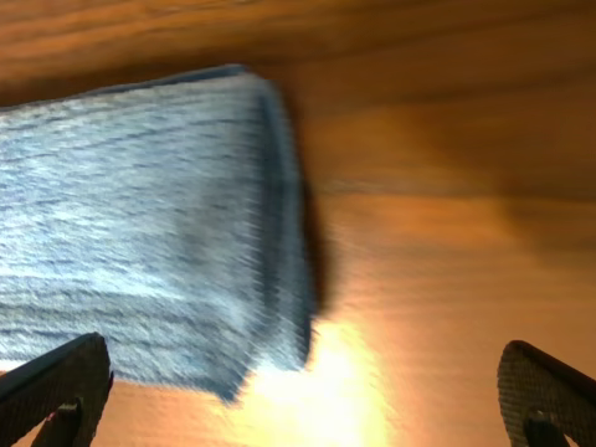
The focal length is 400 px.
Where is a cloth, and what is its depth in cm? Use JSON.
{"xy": [103, 212], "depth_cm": 12.3}
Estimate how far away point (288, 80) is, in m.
0.127
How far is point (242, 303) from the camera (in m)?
0.113
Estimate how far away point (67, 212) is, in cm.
12.7
